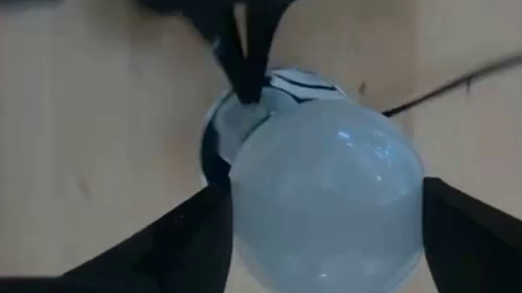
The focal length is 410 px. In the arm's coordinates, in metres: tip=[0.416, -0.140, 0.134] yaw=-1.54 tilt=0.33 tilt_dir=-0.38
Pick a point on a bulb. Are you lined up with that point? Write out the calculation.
Bulb: pixel (326, 201)
Spot straight below the gripper: (324, 191)
Offset right in the image ≈ -0.001 m
Offset up in the image ≈ 0.000 m
Image right, in the arm's axes = (cos(yaw), sin(yaw)) = (cos(-1.54), sin(-1.54)) = (0.031, -1.000)
Image up, in the arm's axes = (-sin(yaw), cos(yaw)) = (1.000, 0.031)
Move = offset right * image right + offset up * image up = -0.001 * (0.031, -1.000) + 0.000 * (1.000, 0.031) = (0.000, 0.001) m
New position = tip + move = (0.416, -0.140) + (0.000, 0.001) = (0.416, -0.139) m
Length of the move = sqrt(0.000^2 + 0.001^2) = 0.001 m
Lined up (within 0.02 m)? 0.001 < 0.02, so yes
